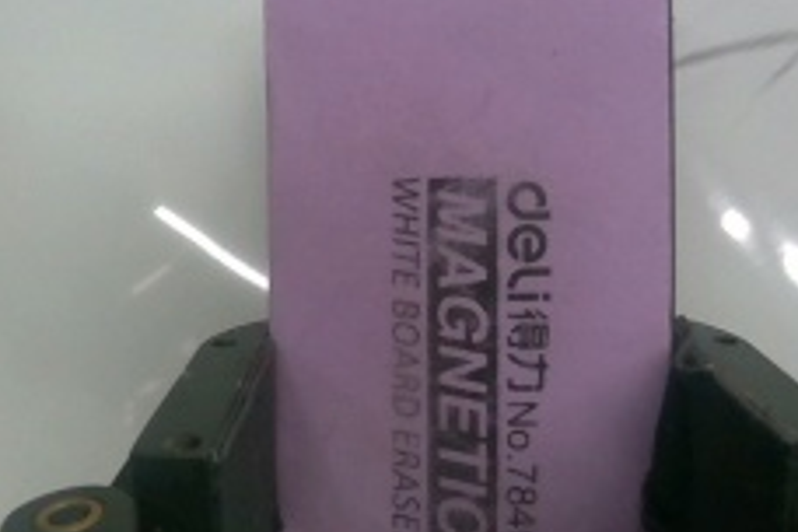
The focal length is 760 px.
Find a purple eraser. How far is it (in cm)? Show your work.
Position in the image: (467, 40)
Edge pixels: (273, 338), (665, 335)
Size in pixels = sqrt((665 - 273)^2 + (338 - 335)^2) = 392 px
Physical size: about 4.8 cm
Depth = focal length * physical size / size in pixels = 760 * 4.8 / 392 = 9.3 cm
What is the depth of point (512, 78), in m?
0.090
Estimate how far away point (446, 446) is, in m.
0.094
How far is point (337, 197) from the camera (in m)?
0.093
